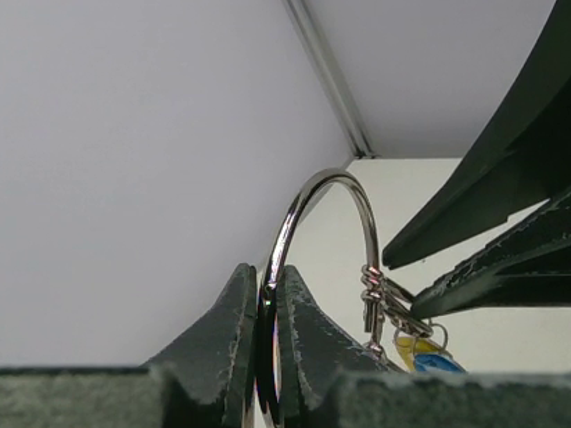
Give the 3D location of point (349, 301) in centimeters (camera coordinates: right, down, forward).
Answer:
(8.4, 11.4, 71.6)

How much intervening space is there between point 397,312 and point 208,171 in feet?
2.096

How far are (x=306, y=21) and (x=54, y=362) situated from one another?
64.4 centimetres

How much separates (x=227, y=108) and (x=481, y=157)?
67.0 centimetres

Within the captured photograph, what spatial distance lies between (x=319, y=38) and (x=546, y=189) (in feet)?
2.502

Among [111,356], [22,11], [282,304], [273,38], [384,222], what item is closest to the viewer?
[282,304]

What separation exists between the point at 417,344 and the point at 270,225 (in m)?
0.690

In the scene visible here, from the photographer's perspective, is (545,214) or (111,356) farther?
(111,356)

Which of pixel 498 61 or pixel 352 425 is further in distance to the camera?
pixel 498 61

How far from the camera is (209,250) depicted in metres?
0.826

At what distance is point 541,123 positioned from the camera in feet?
0.606

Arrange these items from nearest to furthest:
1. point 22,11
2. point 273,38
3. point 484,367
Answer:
point 484,367 → point 22,11 → point 273,38

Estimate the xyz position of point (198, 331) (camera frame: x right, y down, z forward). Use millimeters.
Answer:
(-15, 21, 97)

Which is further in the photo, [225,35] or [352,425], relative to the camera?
[225,35]

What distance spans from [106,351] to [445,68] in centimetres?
63.2

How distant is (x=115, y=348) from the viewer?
2.389 ft

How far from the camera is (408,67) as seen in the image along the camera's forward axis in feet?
2.811

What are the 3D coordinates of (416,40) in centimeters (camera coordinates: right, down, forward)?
(19.5, -25.9, 81.3)

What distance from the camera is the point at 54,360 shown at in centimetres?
67.2

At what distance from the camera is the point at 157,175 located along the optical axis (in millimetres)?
757

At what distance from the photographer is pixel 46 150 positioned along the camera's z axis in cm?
65.0

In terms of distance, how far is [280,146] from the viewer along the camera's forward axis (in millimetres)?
912

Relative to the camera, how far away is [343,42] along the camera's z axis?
901 millimetres
